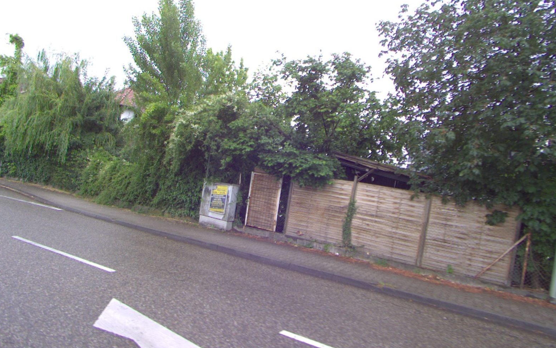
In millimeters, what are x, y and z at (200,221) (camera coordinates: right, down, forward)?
(-2526, 1473, 11305)

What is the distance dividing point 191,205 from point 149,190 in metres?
2.07

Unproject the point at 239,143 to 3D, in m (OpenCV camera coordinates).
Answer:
(-1.10, -0.84, 10.14)

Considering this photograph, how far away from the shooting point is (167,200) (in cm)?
1253

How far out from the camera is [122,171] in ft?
45.3

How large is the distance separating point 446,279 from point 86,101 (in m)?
16.0

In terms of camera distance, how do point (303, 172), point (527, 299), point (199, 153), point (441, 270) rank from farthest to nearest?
1. point (199, 153)
2. point (303, 172)
3. point (441, 270)
4. point (527, 299)

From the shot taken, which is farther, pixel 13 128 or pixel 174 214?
pixel 13 128

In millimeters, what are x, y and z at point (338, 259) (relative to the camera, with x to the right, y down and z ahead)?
(1520, 2082, 8758)

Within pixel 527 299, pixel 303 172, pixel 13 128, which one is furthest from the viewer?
pixel 13 128

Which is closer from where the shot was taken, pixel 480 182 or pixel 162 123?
pixel 480 182

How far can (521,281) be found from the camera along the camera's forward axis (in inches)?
337

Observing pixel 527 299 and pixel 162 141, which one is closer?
pixel 527 299

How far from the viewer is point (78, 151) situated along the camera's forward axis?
1740cm

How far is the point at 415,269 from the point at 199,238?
550 centimetres

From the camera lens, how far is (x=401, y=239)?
8.93 meters

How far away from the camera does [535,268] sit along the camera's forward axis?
7631mm

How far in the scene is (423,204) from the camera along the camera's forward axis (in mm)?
8759

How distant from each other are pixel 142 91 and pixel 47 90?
29.4 ft

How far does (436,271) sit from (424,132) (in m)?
3.16

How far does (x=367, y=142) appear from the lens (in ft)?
40.9

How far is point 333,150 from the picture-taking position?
11.1m

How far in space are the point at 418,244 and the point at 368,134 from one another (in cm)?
446
